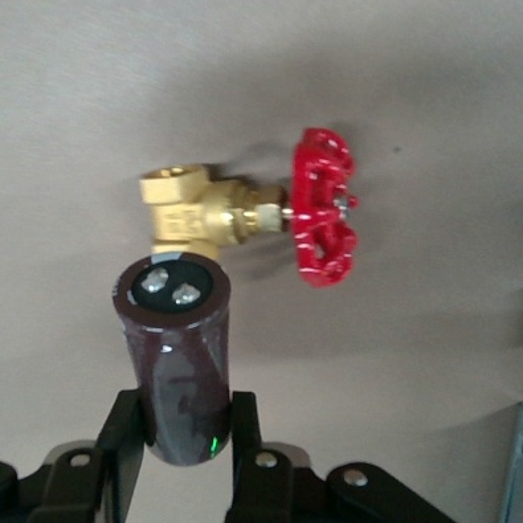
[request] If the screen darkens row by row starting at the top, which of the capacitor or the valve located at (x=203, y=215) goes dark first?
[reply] the valve
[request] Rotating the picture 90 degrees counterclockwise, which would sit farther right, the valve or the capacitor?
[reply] the capacitor
